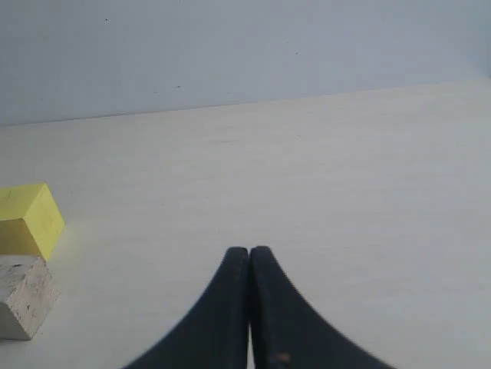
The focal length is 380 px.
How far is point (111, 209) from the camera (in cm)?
45.6
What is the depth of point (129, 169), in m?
0.53
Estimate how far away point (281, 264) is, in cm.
35.8
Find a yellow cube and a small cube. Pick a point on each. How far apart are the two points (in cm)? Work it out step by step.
Yellow cube: at (31, 221), depth ≈ 37.3 cm
Small cube: at (28, 291), depth ≈ 31.0 cm
Gap in the image plane ≈ 5.8 cm
Depth gap = 37.3 - 31.0 = 6.3 cm
Total distance = √(gap in the image plane² + depth gap²) = √(5.8² + 6.3²) = 8.6 cm
